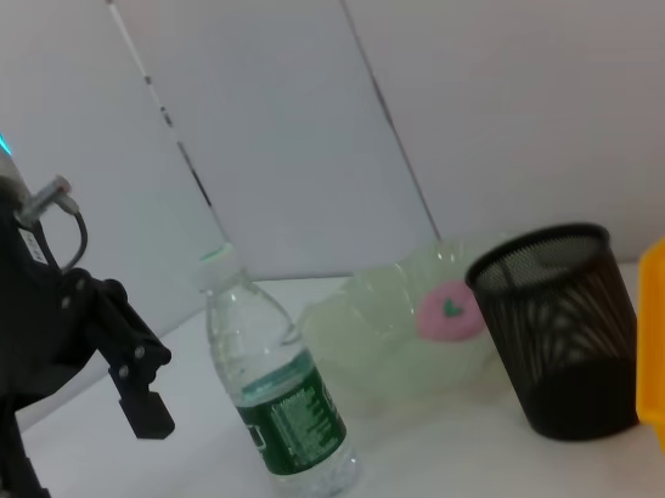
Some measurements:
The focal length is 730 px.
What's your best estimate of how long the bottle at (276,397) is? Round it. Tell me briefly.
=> Probably 7 inches.
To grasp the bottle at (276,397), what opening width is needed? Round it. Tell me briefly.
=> About 2 inches.
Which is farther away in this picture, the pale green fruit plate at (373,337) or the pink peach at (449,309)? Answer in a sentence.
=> It's the pale green fruit plate.
